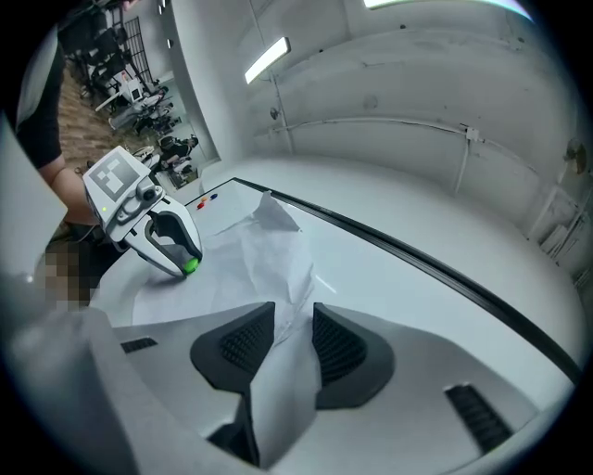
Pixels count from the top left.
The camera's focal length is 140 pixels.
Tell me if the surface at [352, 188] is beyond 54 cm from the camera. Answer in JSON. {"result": true}
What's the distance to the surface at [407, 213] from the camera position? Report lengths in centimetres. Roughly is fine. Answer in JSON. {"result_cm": 79}
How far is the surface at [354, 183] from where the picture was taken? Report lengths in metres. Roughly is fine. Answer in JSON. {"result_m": 1.18}
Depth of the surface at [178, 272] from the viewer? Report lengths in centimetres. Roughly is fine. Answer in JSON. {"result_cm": 15}
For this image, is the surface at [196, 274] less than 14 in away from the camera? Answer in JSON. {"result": true}
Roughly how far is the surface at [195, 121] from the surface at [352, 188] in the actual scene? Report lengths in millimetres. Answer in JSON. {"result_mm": 4494}
